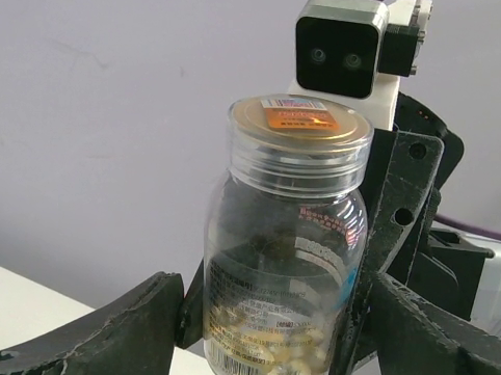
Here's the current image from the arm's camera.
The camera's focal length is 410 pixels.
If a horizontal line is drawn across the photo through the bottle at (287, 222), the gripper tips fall below it.
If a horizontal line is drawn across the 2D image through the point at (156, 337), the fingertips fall above it.
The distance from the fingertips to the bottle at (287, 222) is 4 centimetres.
